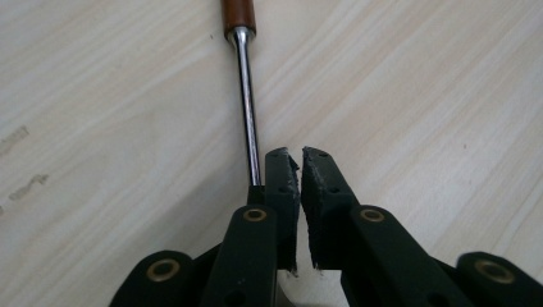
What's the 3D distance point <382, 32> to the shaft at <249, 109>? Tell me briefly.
Roughly 0.092 m.
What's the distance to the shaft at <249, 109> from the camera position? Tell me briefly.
0.138 m or so.
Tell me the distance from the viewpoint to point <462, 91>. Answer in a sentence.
Its depth is about 0.153 m.
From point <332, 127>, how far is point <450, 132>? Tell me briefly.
0.064 m or so.
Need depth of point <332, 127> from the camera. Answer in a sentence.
I'd say 0.145 m.
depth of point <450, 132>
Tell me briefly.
Depth: 0.147 m.
